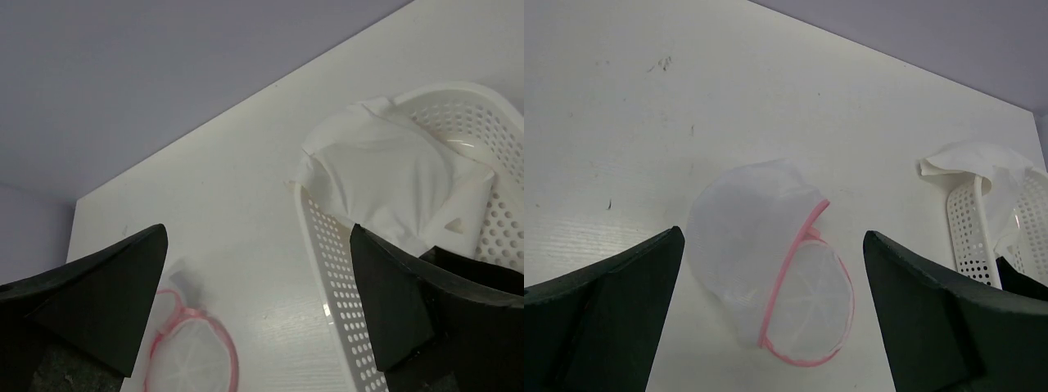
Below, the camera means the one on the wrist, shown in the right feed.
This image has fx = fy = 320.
The gap from the gripper tips to the bag at x=772, y=237 is around 0.290 m.
